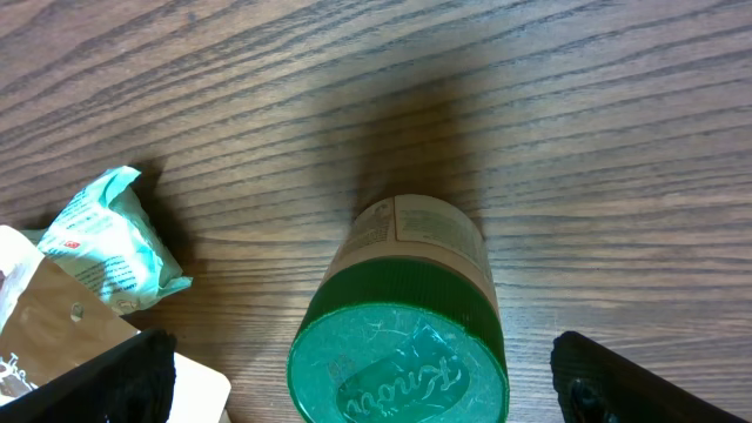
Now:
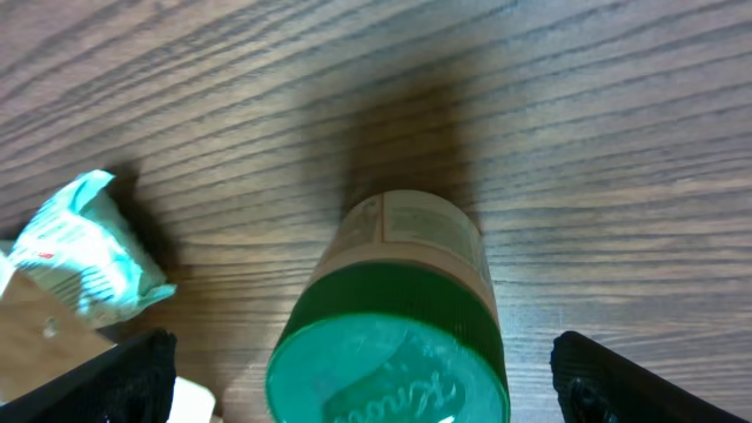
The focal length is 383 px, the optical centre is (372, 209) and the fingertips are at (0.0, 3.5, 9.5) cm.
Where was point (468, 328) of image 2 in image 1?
[474, 319]
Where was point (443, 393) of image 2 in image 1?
[449, 377]
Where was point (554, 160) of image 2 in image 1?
[553, 172]
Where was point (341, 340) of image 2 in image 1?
[358, 327]
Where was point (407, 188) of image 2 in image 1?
[416, 193]
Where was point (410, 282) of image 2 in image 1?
[421, 277]
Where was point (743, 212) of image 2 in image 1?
[726, 225]
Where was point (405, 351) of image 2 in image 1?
[416, 338]
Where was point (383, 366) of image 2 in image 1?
[396, 351]
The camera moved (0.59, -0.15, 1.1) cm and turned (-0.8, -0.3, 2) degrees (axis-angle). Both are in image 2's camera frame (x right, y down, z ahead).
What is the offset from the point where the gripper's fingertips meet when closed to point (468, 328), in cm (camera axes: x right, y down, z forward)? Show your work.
In image 1: (474, 319)
Lens distortion: small
Corrected for the turn = (474, 319) rotated by (0.8, 0.3, -2) degrees = (479, 310)
Disparity in y = 310 - 328 = -18 px
Pixels from centre = 310 - 209 = 101 px
Depth = (focal length · move down - pixels from centre · move ahead) / disparity = (383 · (-0.15) - 101 · 1.1) / (-18) = (-57.45 - 111.1) / (-18) = -168.55 / (-18) = 9.4 cm
Right of the camera = (x - centre x) · depth / focal length = (468 - 372) · 9.4 / 383 = 2.4 cm
Down from the camera = (y - centre y) · depth / focal length = (328 - 209) · 9.4 / 383 = 2.9 cm
Offset = (right, down, depth) - fingertips = (2.4, 2.9, 9.4) - (0.0, 3.5, 9.5) = (2.4, -0.6, -0.1) cm
Would closing now pinch that exact spot? maybe
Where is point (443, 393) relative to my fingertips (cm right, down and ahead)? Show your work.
In image 1: (449, 377)
Lens distortion: small
Corrected for the turn = (449, 377) rotated by (0.8, 0.3, -2) degrees = (456, 368)
Disparity in y = 368 - 393 = -25 px
Pixels from centre = 368 - 209 = 159 px
Depth = (focal length · move down - pixels from centre · move ahead) / disparity = (383 · (-0.15) - 159 · 1.1) / (-25) = (-57.45 - 174.9) / (-25) = -232.35 / (-25) = 9.3 cm
Right of the camera = (x - centre x) · depth / focal length = (443 - 372) · 9.3 / 383 = 1.7 cm
Down from the camera = (y - centre y) · depth / focal length = (393 - 209) · 9.3 / 383 = 4.5 cm
Offset = (right, down, depth) - fingertips = (1.7, 4.5, 9.3) - (0.0, 3.5, 9.5) = (1.7, 1.0, -0.2) cm
Would closing now pinch that exact spot? yes
